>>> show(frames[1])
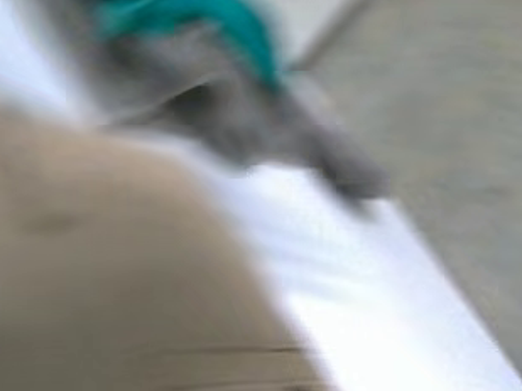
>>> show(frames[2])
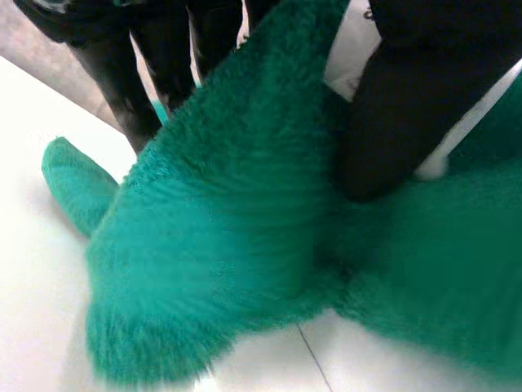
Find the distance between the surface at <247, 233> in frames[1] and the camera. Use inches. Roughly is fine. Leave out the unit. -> 18
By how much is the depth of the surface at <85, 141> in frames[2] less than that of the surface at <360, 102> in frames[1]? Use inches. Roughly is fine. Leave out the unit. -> 18
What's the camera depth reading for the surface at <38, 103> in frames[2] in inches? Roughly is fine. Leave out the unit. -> 16
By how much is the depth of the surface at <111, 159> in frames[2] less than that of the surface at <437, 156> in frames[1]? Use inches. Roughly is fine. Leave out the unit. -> 14
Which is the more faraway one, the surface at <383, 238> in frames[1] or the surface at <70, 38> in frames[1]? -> surface at <383, 238> in frames[1]
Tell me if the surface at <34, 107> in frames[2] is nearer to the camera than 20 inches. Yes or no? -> Yes.
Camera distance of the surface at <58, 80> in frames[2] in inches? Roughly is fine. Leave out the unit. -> 18
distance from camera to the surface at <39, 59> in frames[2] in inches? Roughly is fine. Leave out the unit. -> 18
